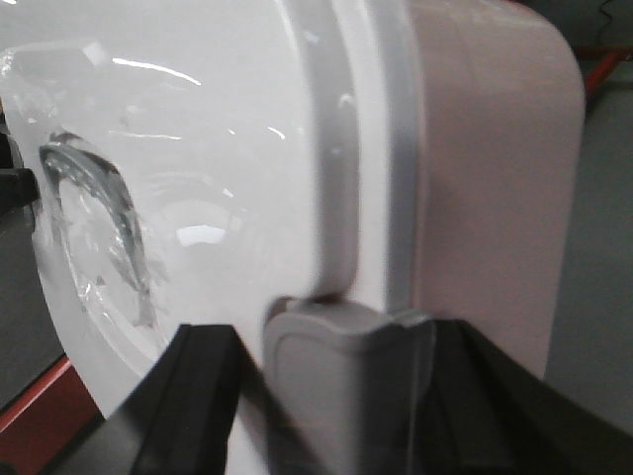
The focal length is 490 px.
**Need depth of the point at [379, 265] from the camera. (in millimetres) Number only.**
95

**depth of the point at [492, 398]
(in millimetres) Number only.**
88

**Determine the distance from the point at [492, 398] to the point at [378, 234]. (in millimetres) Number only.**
35

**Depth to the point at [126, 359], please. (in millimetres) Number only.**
244

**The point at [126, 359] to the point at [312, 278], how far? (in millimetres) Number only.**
183

